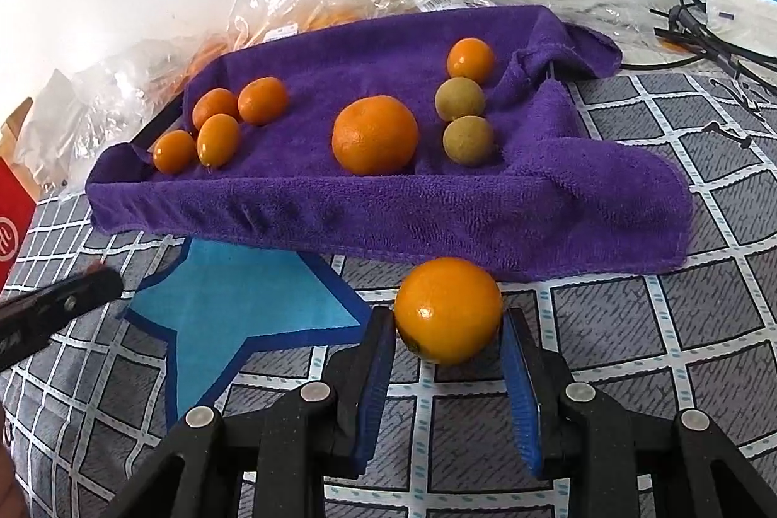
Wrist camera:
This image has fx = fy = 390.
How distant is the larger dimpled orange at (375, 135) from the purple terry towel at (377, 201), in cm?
Best guess: 4.3 cm.
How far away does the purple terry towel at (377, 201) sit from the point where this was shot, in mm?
About 141 mm from the camera.
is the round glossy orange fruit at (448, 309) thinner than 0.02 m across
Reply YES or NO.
NO
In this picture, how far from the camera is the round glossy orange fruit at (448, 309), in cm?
It's roughly 10.6 cm from the lens.
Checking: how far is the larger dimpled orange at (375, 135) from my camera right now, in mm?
170 mm.
